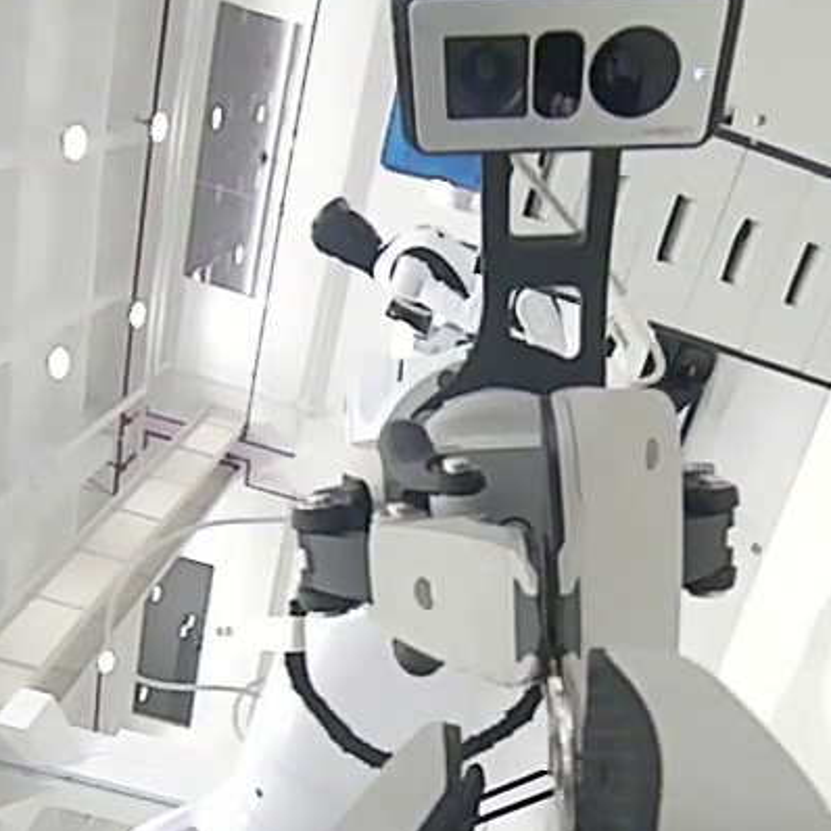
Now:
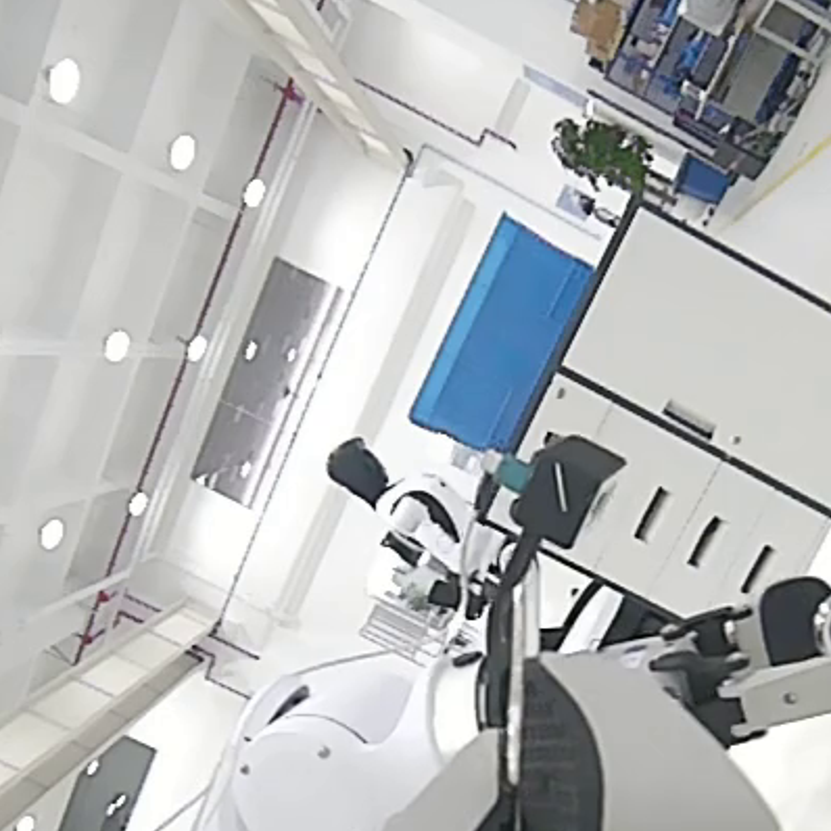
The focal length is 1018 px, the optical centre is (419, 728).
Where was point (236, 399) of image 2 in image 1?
[213, 177]
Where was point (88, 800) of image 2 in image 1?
[160, 625]
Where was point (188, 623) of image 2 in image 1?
[216, 431]
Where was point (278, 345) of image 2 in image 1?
[244, 105]
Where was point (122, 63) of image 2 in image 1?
out of view
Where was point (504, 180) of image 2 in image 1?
out of view
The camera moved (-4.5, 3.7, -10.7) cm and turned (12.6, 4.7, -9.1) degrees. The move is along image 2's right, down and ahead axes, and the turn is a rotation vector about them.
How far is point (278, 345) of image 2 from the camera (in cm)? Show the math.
In image 1: (244, 105)
Lens distortion: too large to triangulate
Depth by eye ≈ 575.5 cm
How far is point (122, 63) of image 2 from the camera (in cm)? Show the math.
In image 1: out of view, so can't triangulate
Depth by eye ≈ 444.2 cm
